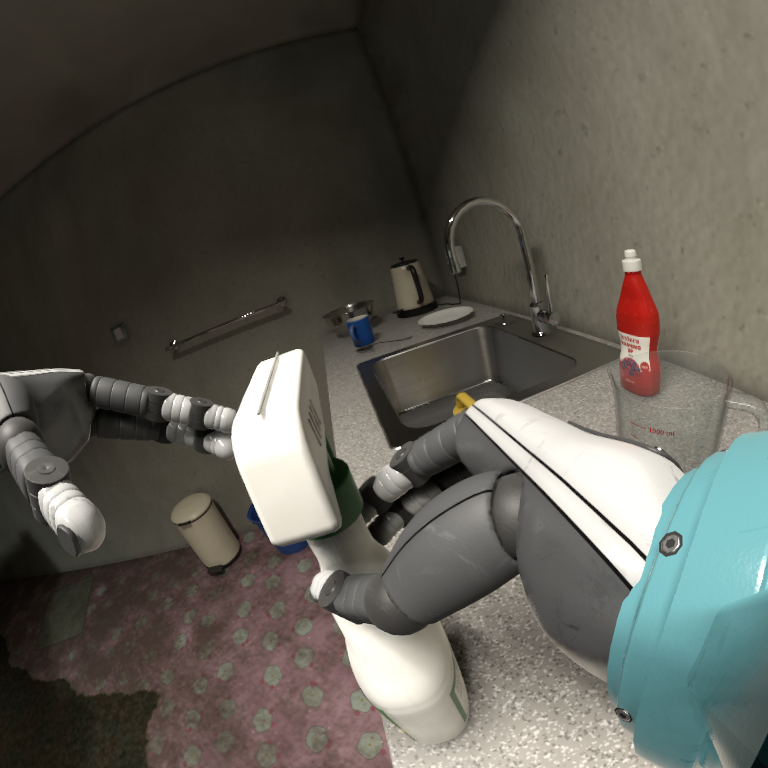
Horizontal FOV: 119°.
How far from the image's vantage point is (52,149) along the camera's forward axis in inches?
41.54

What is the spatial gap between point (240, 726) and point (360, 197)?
86.20 inches

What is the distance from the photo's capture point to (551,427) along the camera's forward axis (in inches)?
3.49

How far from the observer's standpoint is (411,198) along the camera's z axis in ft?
5.11

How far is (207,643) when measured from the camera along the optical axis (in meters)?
1.21

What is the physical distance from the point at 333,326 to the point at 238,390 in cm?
62.0

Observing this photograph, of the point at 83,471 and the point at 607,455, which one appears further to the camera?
the point at 83,471

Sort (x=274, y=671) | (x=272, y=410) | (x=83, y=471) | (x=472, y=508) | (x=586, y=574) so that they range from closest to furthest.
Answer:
(x=586, y=574) < (x=472, y=508) < (x=272, y=410) < (x=274, y=671) < (x=83, y=471)

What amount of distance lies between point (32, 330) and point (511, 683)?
2.38 m

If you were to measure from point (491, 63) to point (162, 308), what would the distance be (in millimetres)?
1620

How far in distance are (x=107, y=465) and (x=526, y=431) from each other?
2298mm

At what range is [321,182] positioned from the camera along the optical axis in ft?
4.81

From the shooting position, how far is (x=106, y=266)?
4.496 ft

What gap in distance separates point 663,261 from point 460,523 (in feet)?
2.13

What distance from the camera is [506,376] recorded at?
103.4 cm

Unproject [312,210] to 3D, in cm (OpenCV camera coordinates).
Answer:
(-31.8, -77.2, 150.0)

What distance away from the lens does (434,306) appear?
1.48 m

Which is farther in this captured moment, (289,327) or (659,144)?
(289,327)

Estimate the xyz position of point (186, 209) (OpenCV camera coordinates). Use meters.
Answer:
(-0.897, -0.792, 1.382)

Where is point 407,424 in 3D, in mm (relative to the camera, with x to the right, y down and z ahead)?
(65, 112, 1019)

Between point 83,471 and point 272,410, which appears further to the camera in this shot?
point 83,471

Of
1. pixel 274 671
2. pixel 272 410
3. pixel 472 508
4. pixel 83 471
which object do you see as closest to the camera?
pixel 472 508

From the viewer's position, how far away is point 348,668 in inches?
40.35
